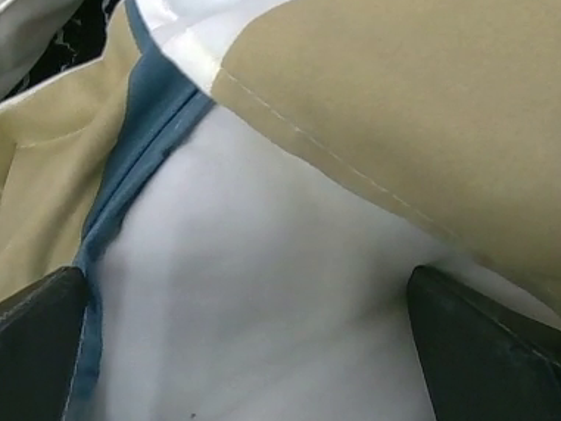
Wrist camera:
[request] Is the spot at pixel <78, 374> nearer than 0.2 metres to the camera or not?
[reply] yes
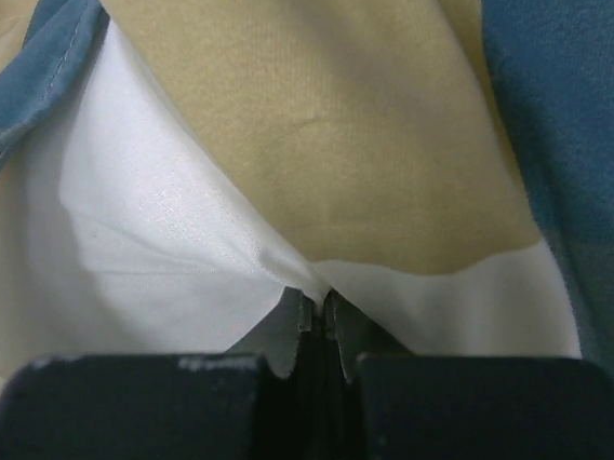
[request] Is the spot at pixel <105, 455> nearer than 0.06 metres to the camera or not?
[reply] yes
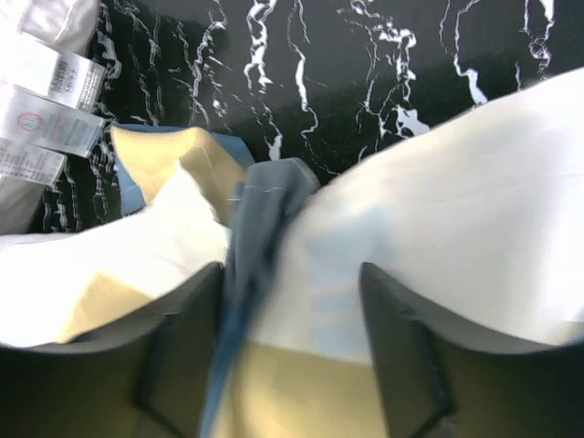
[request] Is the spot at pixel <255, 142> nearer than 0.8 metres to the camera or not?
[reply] yes
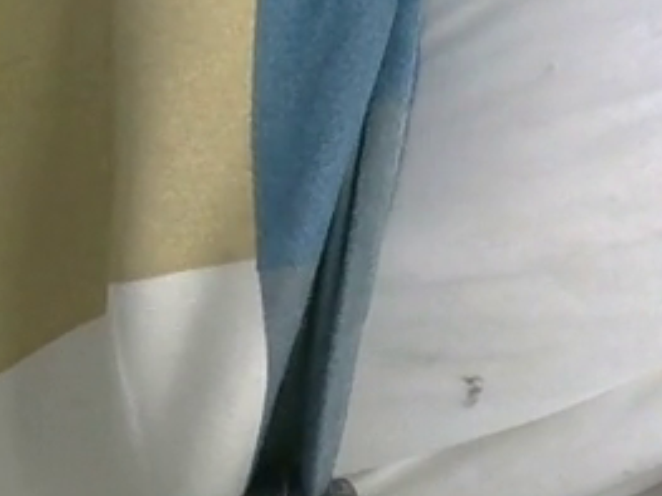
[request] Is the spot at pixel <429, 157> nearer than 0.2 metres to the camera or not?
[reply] yes
